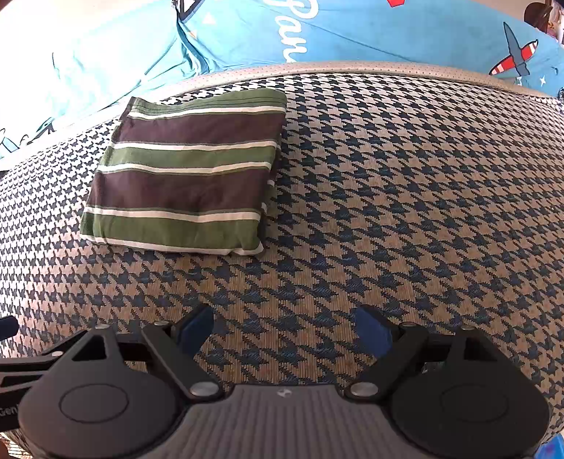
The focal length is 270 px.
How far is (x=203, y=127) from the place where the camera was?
254 mm

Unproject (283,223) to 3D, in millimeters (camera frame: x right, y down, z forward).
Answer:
(1, -5, 227)

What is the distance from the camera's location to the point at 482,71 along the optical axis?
1.171 ft

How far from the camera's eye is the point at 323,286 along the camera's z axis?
19.2 cm

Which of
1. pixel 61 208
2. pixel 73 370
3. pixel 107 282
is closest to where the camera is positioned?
pixel 73 370

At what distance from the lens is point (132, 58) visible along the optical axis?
1.122ft

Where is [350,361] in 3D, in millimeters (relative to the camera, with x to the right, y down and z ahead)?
(44, 84, 157)

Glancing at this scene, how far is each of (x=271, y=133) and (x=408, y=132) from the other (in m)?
0.160

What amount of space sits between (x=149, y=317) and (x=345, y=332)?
0.149m

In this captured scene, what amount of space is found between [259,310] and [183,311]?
59 mm

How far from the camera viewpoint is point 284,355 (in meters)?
0.165

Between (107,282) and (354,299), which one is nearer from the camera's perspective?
(354,299)

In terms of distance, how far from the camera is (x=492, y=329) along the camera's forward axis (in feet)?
0.489

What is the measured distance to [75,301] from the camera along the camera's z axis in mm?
200

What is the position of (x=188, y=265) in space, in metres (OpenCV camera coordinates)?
(-0.077, 0.029, 0.214)

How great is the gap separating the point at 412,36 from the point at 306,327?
1.566 feet

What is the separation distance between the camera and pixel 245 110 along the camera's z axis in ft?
0.846

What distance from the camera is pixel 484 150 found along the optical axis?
25.7 cm

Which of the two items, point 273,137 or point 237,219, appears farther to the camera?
point 273,137

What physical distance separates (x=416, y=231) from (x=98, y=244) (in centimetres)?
29.9

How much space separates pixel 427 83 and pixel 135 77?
0.481 meters

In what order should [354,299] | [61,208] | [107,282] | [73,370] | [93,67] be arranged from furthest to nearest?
[93,67] → [61,208] → [107,282] → [354,299] → [73,370]

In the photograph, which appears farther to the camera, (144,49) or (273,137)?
(144,49)
